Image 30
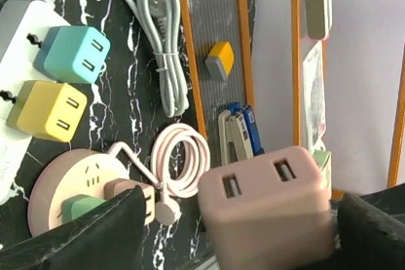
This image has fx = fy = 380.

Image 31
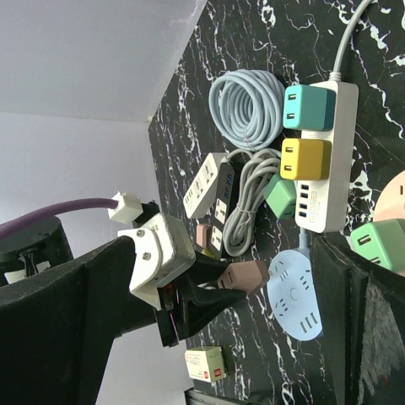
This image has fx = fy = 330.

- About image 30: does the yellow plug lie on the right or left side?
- left
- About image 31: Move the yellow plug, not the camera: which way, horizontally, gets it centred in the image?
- left
